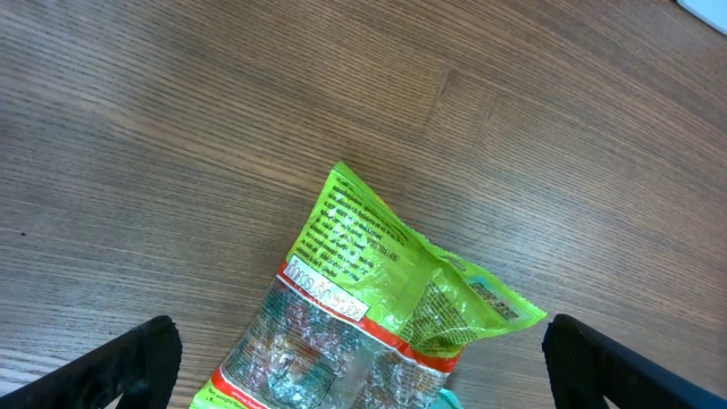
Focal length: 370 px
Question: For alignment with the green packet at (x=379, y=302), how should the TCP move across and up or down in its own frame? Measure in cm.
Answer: 0.9 centimeters right; 5.7 centimeters down

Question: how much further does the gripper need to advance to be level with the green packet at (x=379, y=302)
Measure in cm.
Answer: 7.8 centimeters

